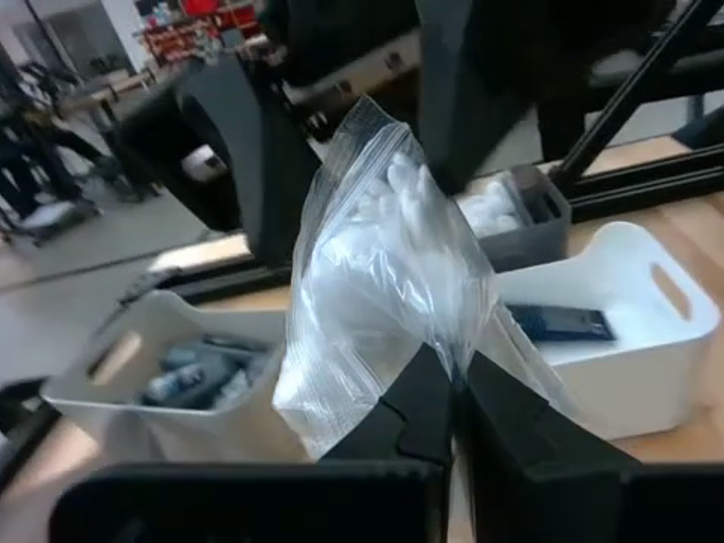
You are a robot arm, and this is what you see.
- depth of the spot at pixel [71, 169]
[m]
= 4.336
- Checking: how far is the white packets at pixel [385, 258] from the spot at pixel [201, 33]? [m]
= 5.003
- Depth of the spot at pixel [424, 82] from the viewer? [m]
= 0.110
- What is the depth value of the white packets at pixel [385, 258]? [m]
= 0.100
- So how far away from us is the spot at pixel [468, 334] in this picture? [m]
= 0.093
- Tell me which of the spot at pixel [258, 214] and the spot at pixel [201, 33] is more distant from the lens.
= spot at pixel [201, 33]
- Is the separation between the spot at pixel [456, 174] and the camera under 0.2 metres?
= Yep.
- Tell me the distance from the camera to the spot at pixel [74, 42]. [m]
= 4.359
